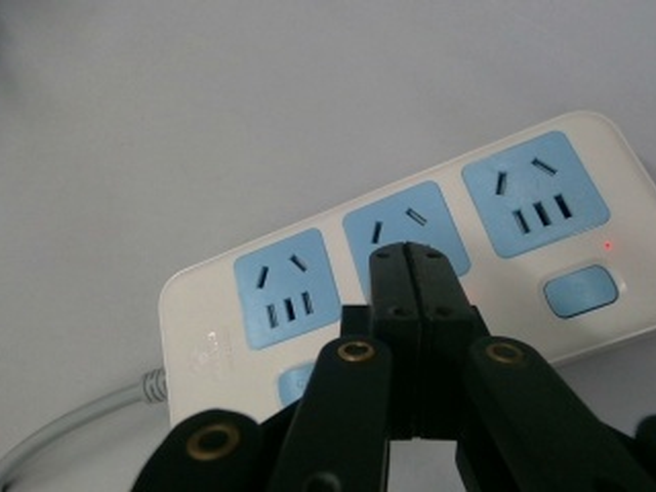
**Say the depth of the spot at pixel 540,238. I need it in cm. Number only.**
12.5

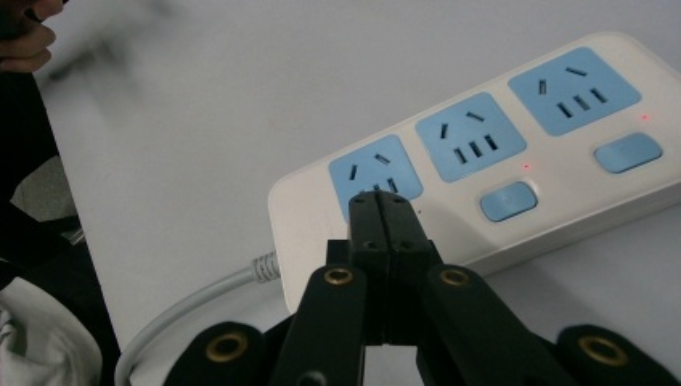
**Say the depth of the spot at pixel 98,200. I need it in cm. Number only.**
26.1

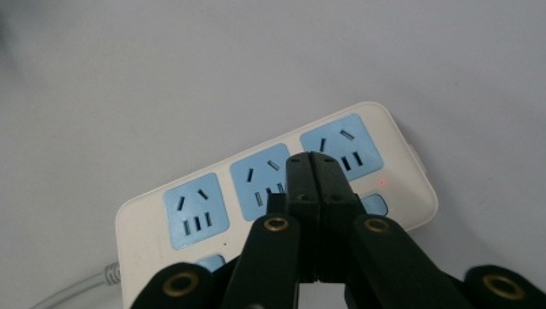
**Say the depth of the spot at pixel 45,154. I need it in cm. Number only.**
24.6

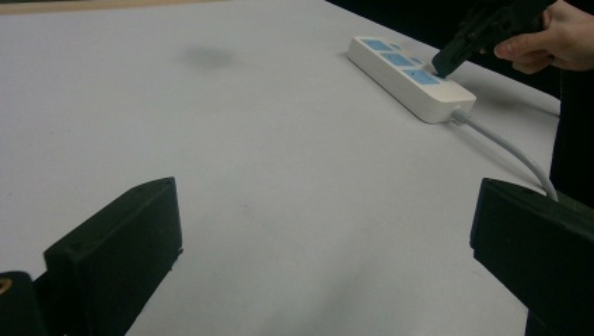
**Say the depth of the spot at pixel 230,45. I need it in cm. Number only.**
36.8

